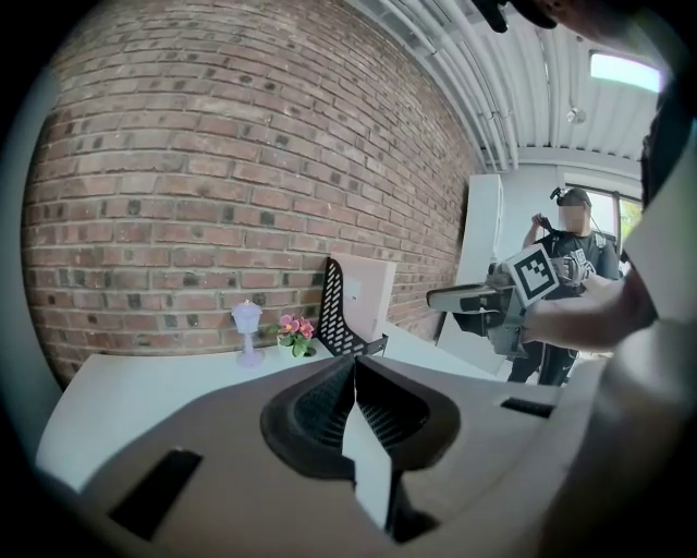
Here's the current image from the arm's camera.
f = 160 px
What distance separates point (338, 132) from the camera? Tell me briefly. 46 centimetres, roughly.
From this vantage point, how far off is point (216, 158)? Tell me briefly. 29 centimetres or so.
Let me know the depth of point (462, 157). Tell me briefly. Depth: 110 centimetres.
